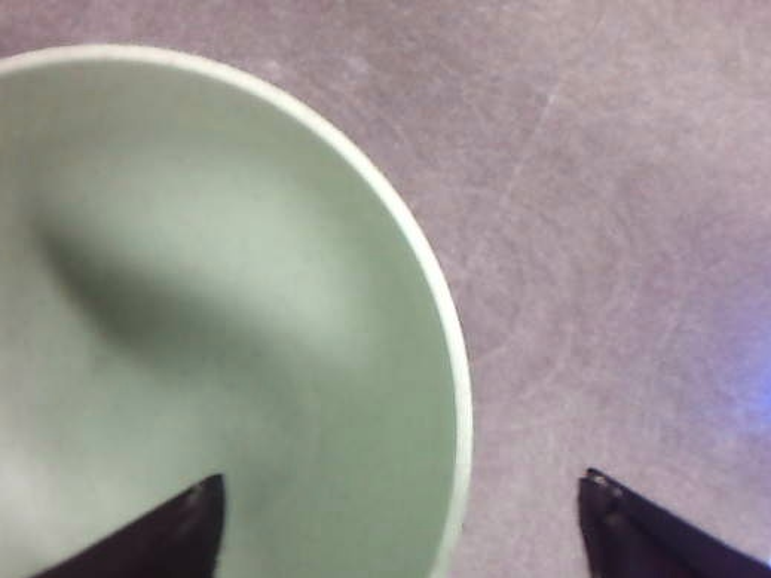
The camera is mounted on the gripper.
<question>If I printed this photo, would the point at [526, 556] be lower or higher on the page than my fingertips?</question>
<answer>The point at [526, 556] is lower in the photo.</answer>
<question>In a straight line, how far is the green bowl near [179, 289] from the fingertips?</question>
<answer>About 11.0 centimeters from the green bowl near [179, 289].</answer>
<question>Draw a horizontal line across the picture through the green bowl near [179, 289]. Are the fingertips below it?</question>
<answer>Yes.</answer>
